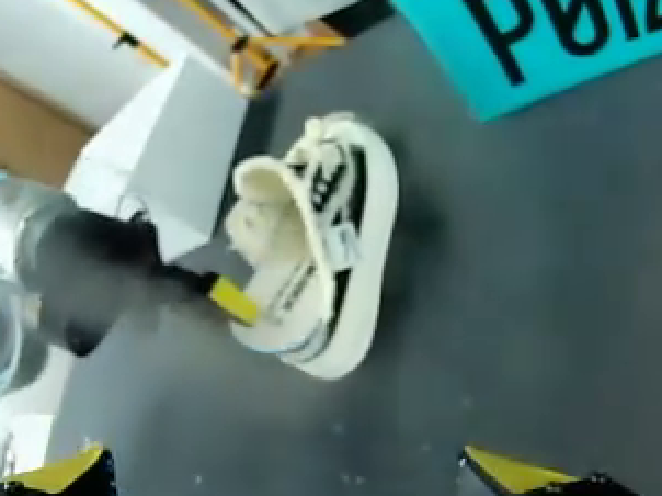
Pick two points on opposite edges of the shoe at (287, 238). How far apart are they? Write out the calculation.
Real span ≈ 14.0 cm
Endpoints: (227, 229), (387, 253)
Apparent span = √((387 - 227)² + (253 - 229)²) = 162 px
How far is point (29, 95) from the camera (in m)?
1.525
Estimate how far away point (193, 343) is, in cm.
54.2
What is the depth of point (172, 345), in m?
0.571
